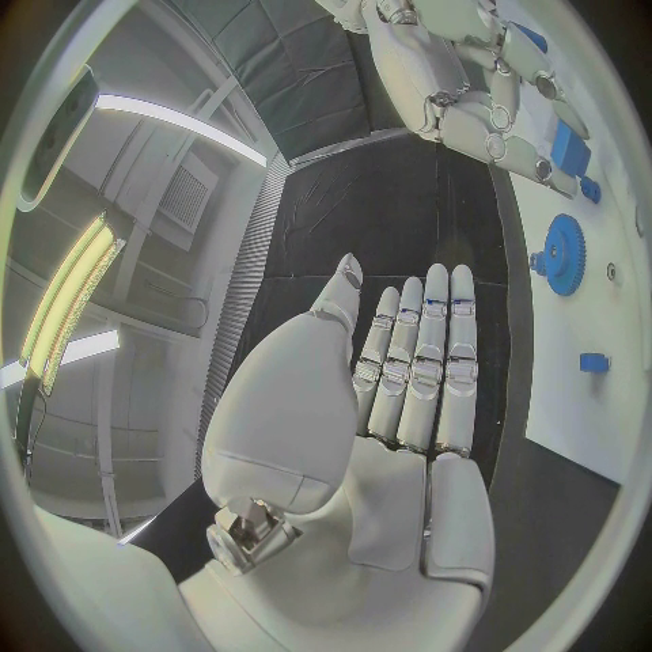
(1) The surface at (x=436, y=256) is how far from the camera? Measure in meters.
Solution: About 0.635 m
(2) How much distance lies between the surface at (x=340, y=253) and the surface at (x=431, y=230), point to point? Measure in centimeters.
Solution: About 43.7 cm
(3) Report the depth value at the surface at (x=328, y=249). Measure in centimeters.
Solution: About 94.1 cm
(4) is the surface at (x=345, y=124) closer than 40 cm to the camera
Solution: No
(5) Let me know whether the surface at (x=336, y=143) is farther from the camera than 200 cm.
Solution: No
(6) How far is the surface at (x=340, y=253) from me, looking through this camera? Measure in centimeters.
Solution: About 89.3 cm
